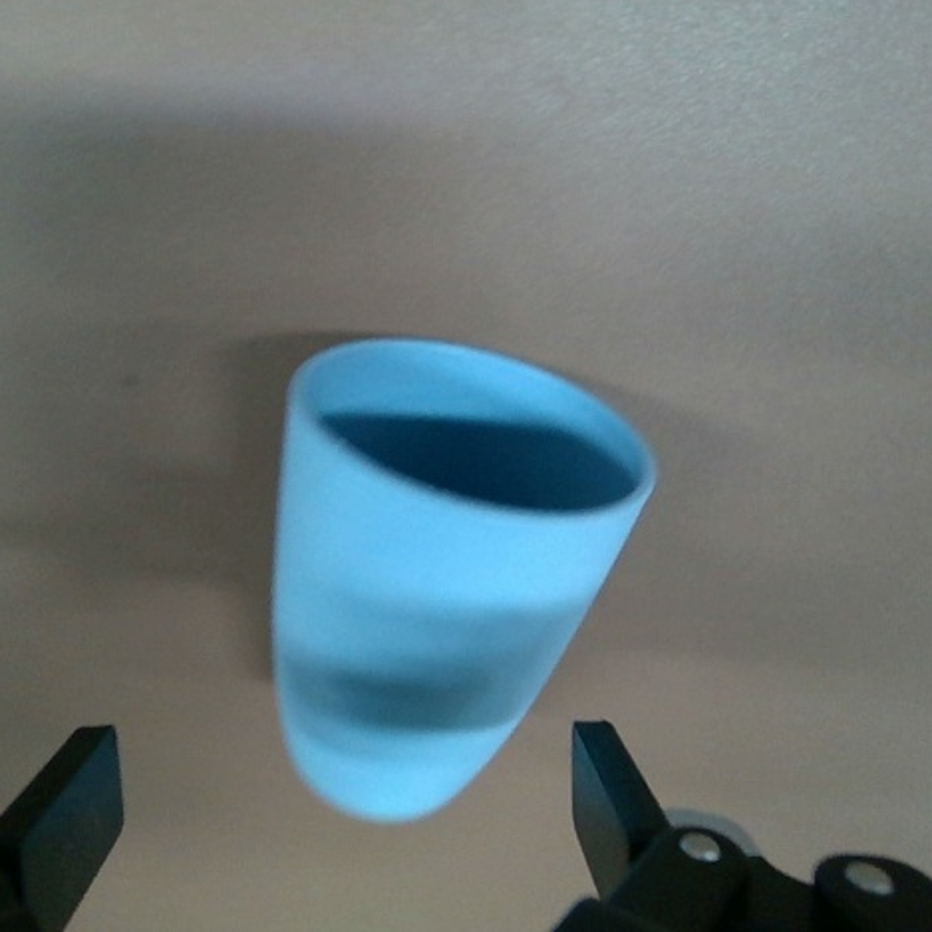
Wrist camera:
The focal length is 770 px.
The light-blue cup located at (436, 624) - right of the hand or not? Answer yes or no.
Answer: Yes
